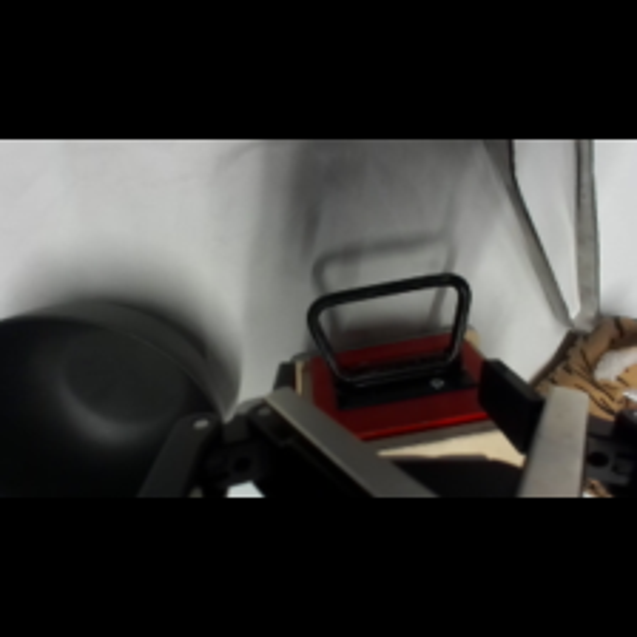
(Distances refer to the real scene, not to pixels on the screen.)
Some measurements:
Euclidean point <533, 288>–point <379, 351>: 13.4 cm
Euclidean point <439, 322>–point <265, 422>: 21.7 cm
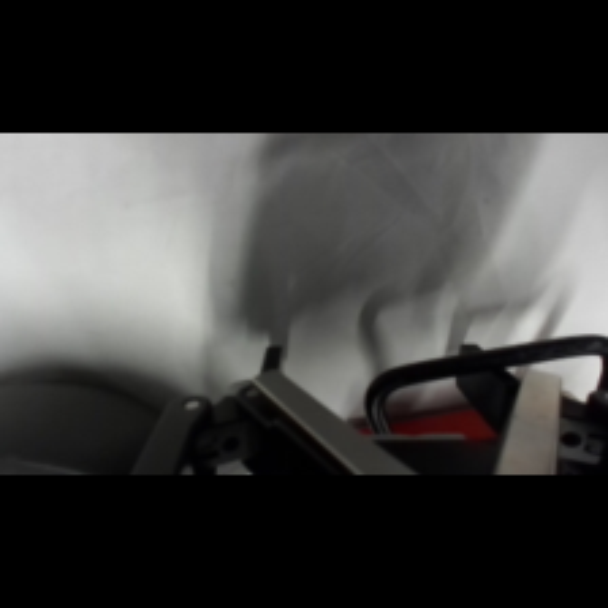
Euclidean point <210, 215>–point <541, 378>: 13.0 cm
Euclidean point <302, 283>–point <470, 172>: 8.3 cm
